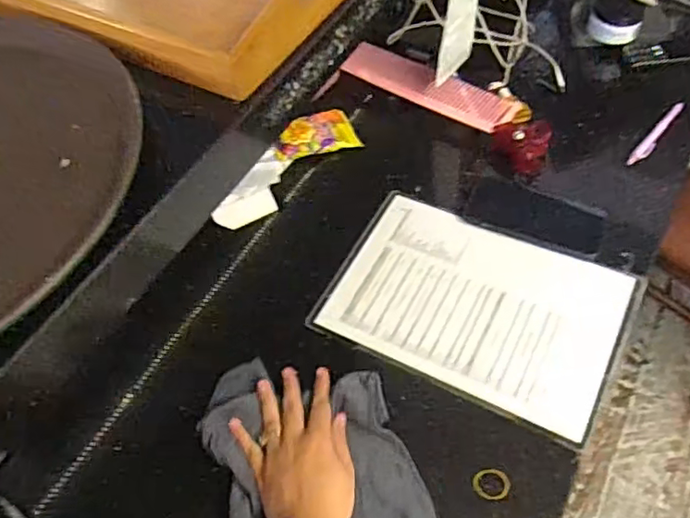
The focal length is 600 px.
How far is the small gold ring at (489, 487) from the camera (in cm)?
56.0
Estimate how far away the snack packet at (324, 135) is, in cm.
82.5
